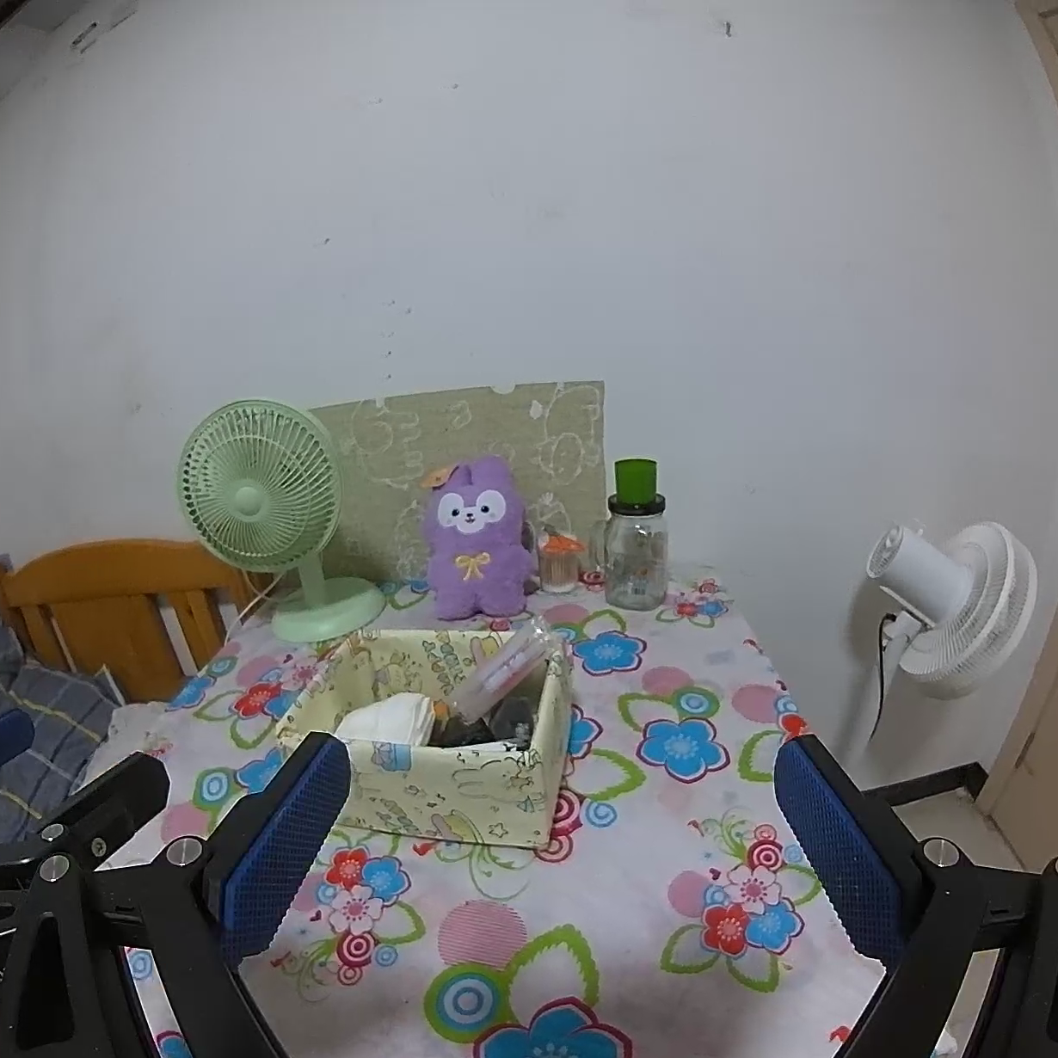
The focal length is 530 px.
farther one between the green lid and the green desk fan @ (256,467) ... green lid
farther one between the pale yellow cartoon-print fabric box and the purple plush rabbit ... purple plush rabbit
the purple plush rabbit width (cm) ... 12.6
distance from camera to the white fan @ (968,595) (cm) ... 60.1
